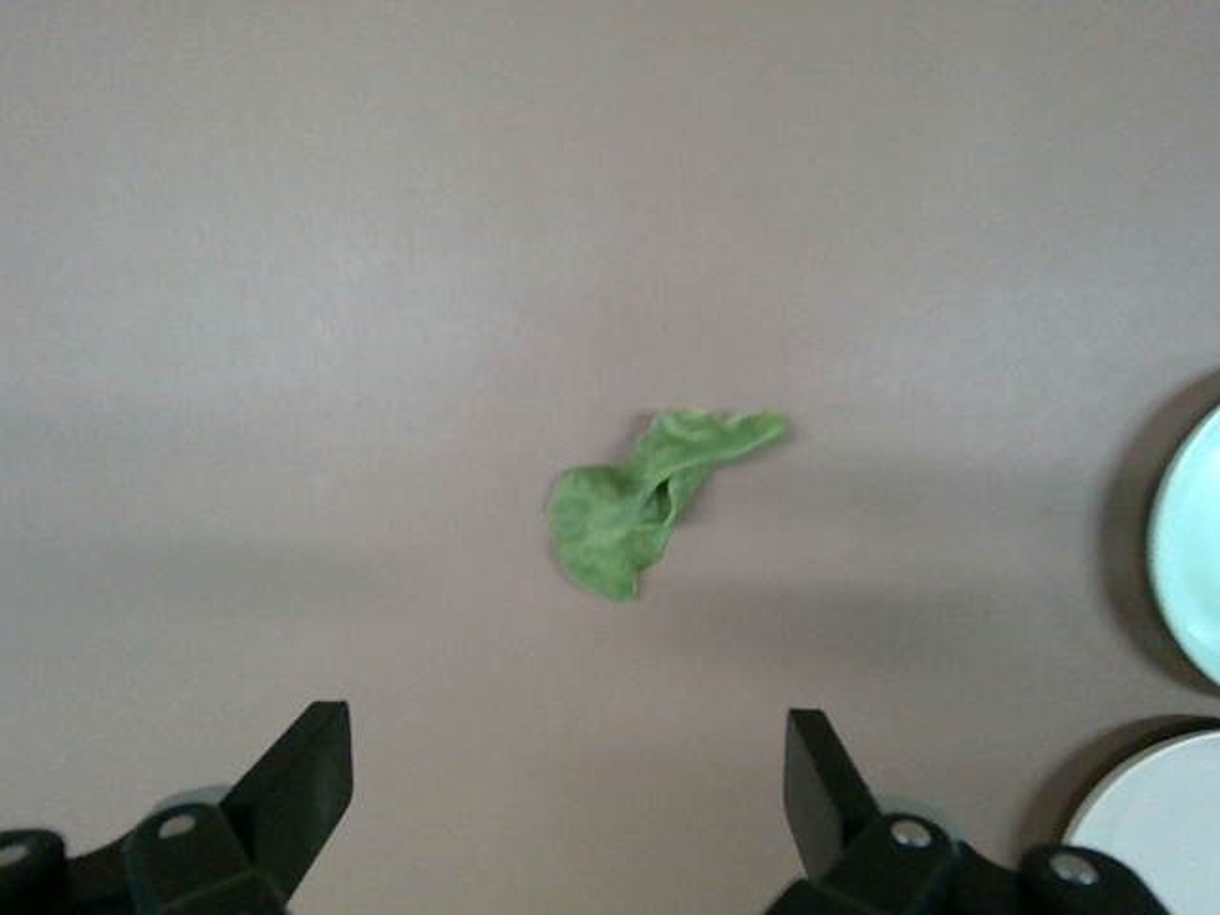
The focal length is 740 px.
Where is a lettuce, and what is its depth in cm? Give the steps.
Position in the image: (639, 511)
Opposite edges: (566, 571), (711, 412)
Size in the image = sqrt((711 - 566)^2 + (571 - 412)^2) = 215 px
Real size ≈ 11.8 cm
Depth = focal length * real size / size in the image = 740 * 11.8 / 215 = 40.6 cm
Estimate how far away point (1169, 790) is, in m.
0.42
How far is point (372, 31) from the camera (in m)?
0.39
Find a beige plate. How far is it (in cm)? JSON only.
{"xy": [1163, 830], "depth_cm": 42.6}
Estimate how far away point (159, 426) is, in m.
0.41
